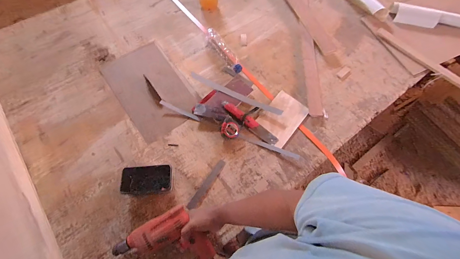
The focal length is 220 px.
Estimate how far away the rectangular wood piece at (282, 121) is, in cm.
79.2
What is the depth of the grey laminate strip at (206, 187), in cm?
69.9
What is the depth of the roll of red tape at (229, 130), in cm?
74.0
